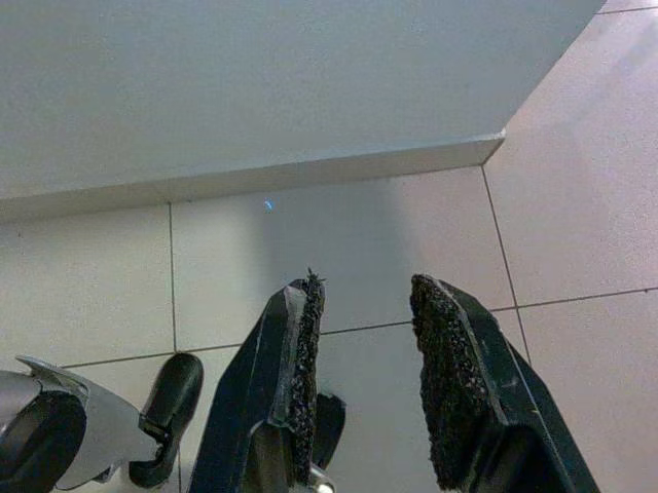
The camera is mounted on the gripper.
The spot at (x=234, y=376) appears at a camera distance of 75mm.
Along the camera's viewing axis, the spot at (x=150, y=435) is 597mm out.
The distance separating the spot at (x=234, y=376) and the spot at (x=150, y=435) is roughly 634mm.
